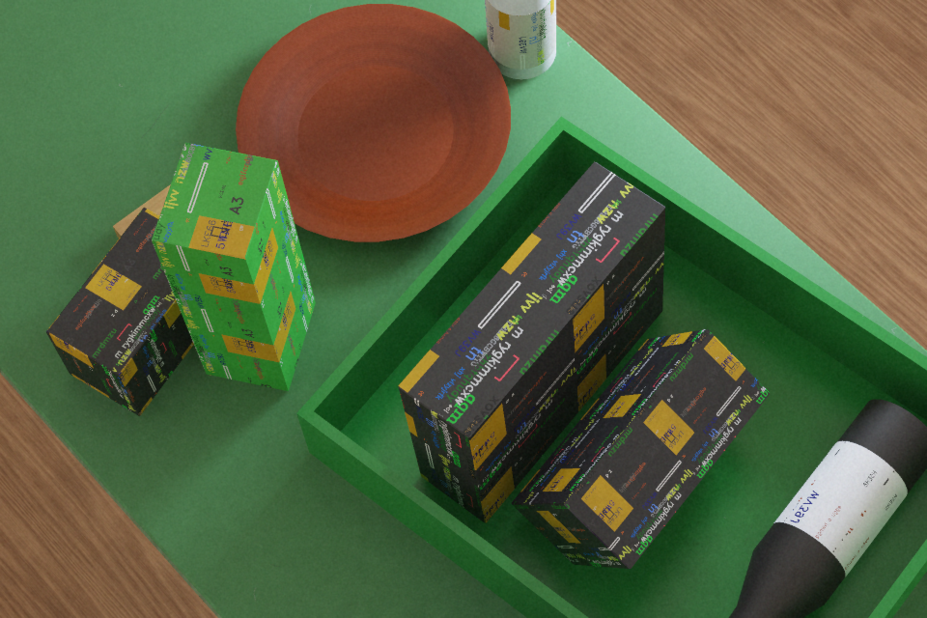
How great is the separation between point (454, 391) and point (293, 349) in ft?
0.676

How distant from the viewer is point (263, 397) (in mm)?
1483

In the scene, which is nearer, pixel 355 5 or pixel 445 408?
pixel 445 408

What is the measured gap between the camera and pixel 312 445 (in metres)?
1.438

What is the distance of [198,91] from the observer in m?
1.599

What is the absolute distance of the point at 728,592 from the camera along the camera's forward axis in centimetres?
139.9

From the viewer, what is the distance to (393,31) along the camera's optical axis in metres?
1.596

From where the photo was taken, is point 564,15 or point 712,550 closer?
point 712,550

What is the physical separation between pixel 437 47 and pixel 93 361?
38.2 cm

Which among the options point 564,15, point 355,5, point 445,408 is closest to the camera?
point 445,408

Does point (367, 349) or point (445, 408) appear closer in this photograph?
point (445, 408)

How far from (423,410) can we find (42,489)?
3.317ft

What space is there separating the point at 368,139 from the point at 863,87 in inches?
38.93

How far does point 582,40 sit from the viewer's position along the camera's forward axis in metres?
2.428

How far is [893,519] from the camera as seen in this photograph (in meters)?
1.416

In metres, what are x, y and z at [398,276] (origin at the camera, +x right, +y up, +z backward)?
(-0.049, 0.024, -1.520)

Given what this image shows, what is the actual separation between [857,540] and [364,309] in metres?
0.404

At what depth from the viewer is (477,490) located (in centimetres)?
137.1

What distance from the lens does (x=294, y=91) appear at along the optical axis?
1.584m

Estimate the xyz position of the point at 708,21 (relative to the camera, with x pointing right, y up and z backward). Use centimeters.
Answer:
(29.6, 34.7, -243.0)

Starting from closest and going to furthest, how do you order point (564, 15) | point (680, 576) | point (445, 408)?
point (445, 408) < point (680, 576) < point (564, 15)

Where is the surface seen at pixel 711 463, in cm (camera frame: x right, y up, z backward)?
(16.7, -10.4, -135.6)

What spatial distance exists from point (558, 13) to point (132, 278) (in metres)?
1.115
